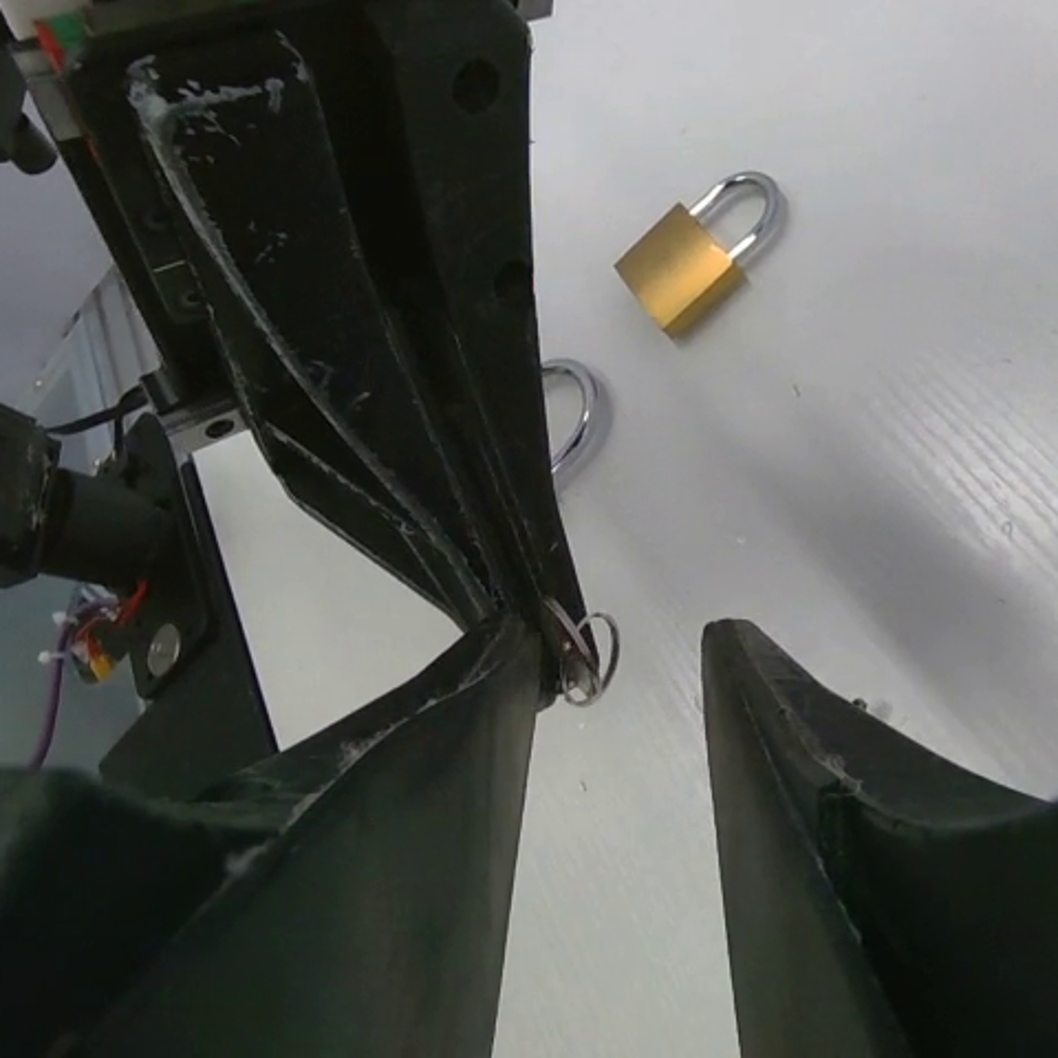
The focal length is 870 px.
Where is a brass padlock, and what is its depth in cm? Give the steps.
Location: (677, 270)
Endpoints: (644, 305), (775, 180)
Span in the image = √((775 − 644)² + (305 − 180)²) = 181 px
True span ≈ 7.3 cm
Distance = focal length × true span / span in the image = 870 × 7.3 / 181 = 35.1 cm
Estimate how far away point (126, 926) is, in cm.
3.1
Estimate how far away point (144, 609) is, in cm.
51.6
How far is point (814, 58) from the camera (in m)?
0.36
